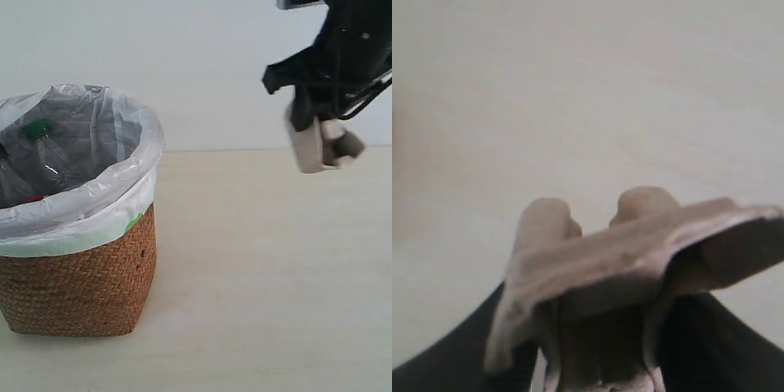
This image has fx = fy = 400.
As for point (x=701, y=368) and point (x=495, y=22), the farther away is point (x=495, y=22).
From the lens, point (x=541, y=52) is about 360 mm away.
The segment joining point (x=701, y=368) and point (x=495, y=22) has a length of 356 mm.
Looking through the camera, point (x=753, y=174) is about 349 mm away.
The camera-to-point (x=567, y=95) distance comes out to 359 mm.
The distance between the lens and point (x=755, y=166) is 349 mm.
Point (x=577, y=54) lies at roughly 358 mm from the camera.
